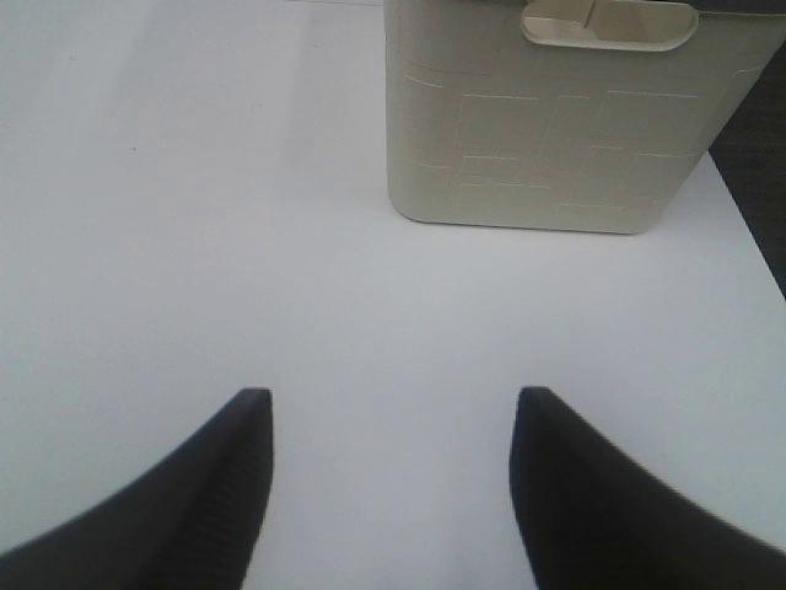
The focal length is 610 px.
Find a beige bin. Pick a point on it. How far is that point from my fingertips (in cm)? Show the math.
Where the fingertips would meet: pixel (394, 433), depth ≈ 12.0 cm
Beige bin: pixel (542, 113), depth ≈ 35.9 cm
Forward = object depth - fingertip depth = 35.9 - 12.0 = 23.9 cm
Right of the fingertips ≈ 8.6 cm
Down from the fingertips ≈ -12.4 cm
Straight-line distance = √(forward² + right² + down²) = √(23.9² + 8.6² + (-12.4)²) = 28.3 cm
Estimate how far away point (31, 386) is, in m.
0.365
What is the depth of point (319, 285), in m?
0.418
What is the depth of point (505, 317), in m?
0.411
